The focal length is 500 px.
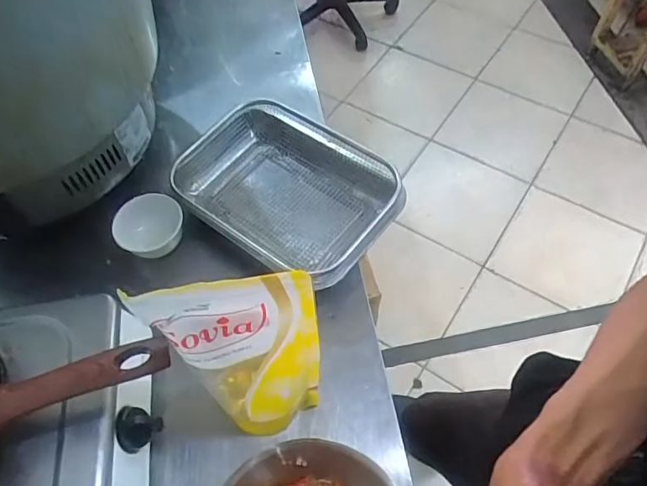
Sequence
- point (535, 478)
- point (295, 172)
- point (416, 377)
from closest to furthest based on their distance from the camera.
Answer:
point (535, 478) → point (295, 172) → point (416, 377)

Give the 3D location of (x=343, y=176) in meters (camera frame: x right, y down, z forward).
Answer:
(0.029, -0.096, 0.728)

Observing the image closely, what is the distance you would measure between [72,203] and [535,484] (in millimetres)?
649

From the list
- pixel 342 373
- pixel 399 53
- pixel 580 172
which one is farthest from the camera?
pixel 399 53

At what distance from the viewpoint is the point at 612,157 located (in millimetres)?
1711

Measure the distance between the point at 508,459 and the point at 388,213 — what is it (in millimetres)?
400

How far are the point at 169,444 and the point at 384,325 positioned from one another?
900 millimetres

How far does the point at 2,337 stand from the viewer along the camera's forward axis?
51.9cm

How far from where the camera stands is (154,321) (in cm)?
39.7

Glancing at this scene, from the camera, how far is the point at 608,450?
0.973 feet

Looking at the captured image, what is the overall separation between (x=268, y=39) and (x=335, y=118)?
93.2cm

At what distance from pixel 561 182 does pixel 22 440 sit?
164.4cm

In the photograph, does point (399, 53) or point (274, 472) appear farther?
point (399, 53)

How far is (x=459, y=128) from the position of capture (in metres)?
1.732

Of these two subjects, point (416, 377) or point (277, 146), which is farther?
point (416, 377)

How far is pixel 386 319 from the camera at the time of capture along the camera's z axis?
1.395 metres

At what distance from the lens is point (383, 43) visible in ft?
6.678

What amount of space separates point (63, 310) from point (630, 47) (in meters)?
1.999

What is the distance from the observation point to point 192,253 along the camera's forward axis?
736 millimetres

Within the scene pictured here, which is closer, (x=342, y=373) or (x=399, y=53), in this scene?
(x=342, y=373)

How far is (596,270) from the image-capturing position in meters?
1.494

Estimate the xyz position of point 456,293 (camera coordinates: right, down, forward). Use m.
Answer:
(0.384, 0.146, 1.456)

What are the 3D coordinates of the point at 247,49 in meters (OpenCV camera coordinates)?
(-0.144, -0.364, 0.952)
